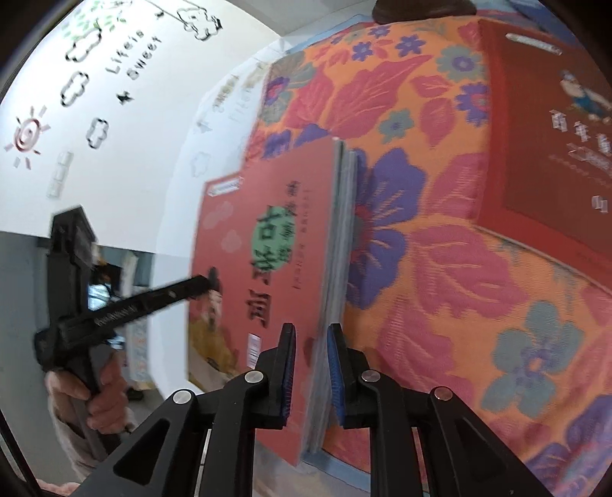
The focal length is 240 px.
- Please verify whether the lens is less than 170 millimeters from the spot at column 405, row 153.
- yes
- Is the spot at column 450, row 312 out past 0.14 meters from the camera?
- no
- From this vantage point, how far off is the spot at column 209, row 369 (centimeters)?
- roughly 20.2 centimeters
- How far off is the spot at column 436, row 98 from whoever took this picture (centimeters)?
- roughly 11.5 centimeters
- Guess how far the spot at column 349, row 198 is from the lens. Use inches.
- roughly 5.7 inches
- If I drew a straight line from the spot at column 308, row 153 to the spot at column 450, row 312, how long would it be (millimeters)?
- roughly 132 millimeters
